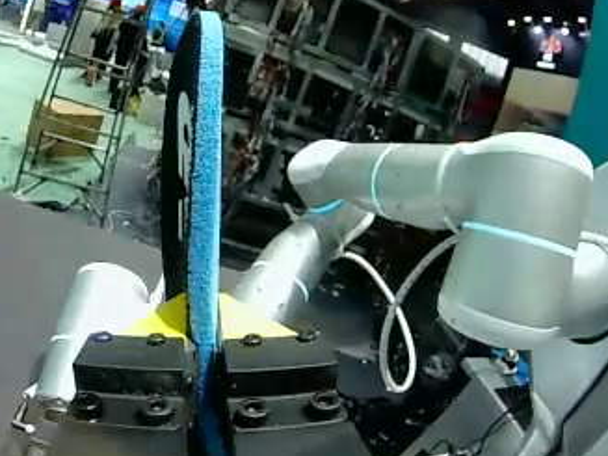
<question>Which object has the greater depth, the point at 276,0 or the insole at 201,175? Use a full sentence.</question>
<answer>Of the pair the point at 276,0 and the insole at 201,175, the one farther out is the point at 276,0.</answer>
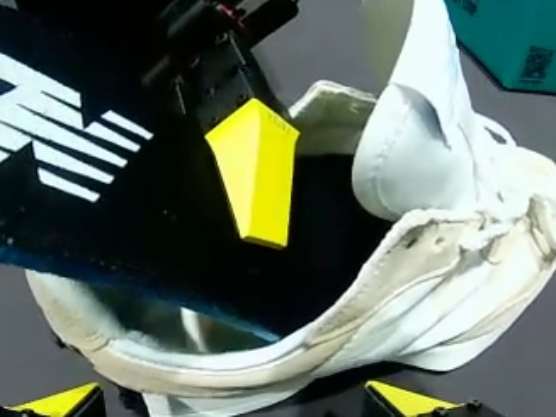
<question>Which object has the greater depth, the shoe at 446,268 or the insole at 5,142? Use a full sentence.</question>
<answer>Of the pair the shoe at 446,268 and the insole at 5,142, the one farther out is the shoe.</answer>
